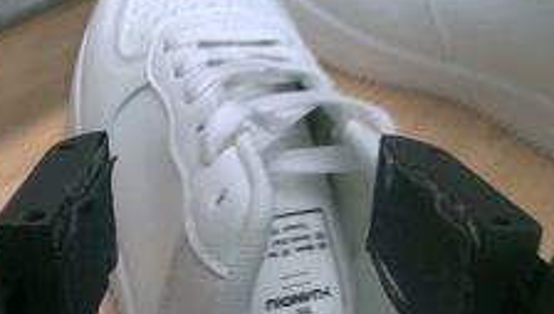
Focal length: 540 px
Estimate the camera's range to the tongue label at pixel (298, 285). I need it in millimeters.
about 170 millimeters
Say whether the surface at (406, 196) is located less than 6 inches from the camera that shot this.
yes
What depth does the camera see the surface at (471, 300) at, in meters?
about 0.083 meters
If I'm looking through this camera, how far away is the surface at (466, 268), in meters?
about 0.083 meters
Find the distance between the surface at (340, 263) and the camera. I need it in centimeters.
about 18.1 centimeters
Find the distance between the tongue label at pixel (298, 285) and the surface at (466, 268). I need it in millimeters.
about 93 millimeters
